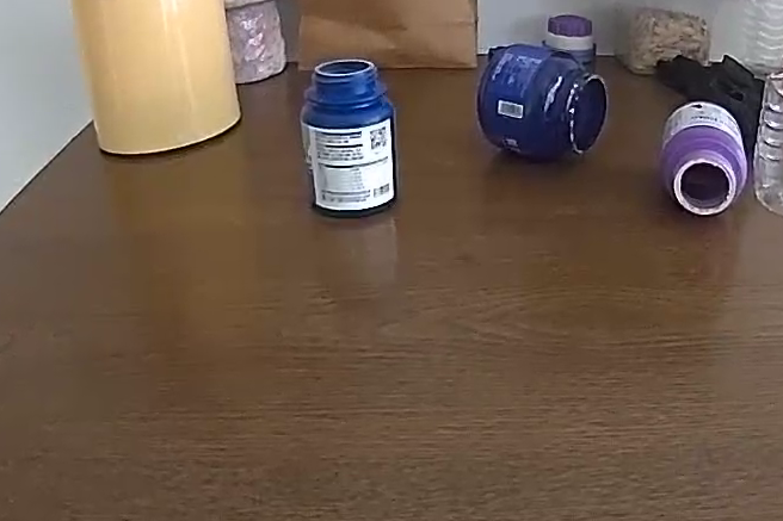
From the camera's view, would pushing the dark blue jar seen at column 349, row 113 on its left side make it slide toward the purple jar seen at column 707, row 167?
Yes

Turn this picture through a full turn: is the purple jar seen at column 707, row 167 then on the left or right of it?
Right

